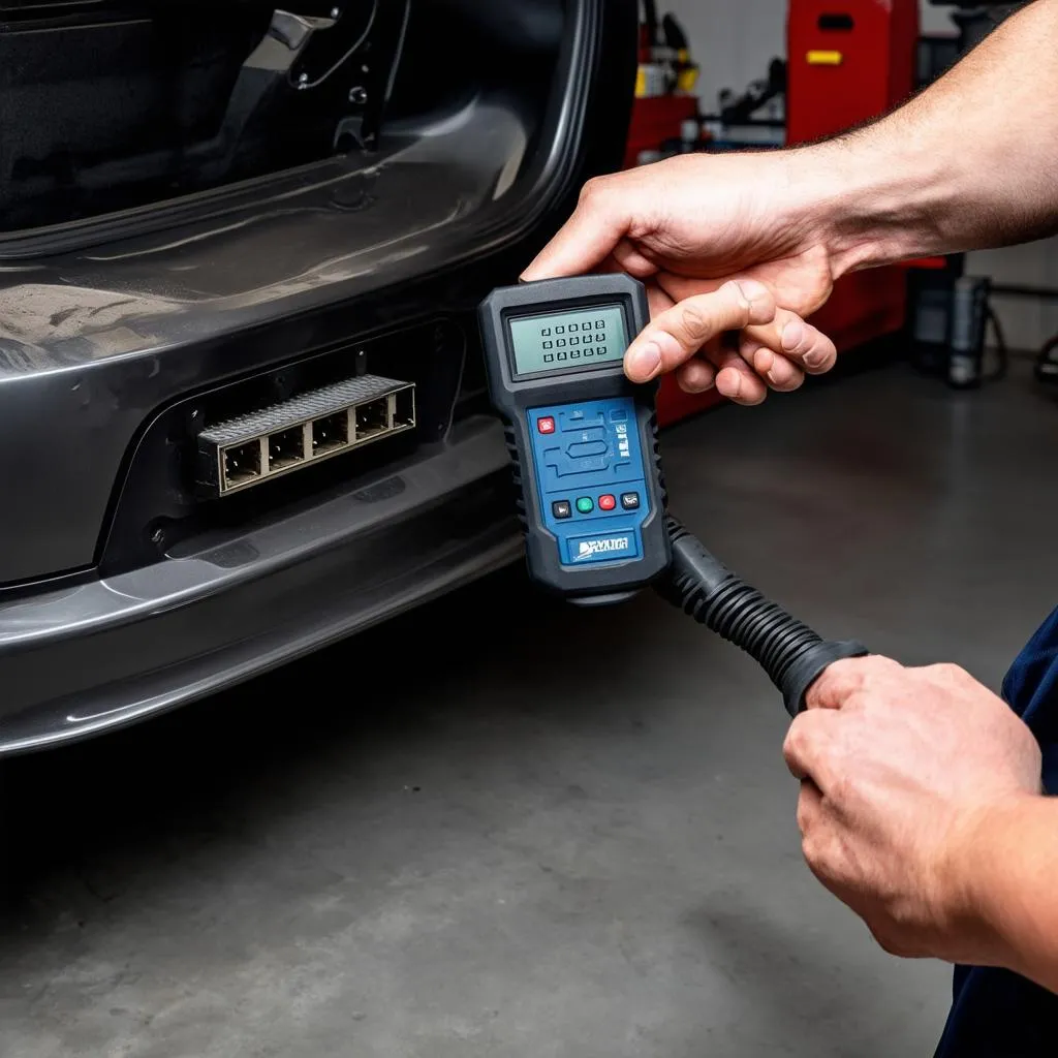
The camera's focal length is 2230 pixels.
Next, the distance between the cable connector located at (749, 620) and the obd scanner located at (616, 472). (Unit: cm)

The actual distance between the cable connector located at (749, 620) and the obd scanner located at (616, 472) is close to 13.1 cm.

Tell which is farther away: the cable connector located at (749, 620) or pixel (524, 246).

Of the cable connector located at (749, 620) and pixel (524, 246), the one farther from the camera is pixel (524, 246).

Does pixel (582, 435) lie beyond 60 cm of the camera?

yes

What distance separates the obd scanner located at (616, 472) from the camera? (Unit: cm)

The estimated depth of the obd scanner located at (616, 472) from the camera is 119.7 cm.

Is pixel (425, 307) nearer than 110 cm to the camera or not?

no

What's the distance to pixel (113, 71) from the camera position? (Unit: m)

Relative to the camera, pixel (113, 71) sits at a depth of 1.385 m.

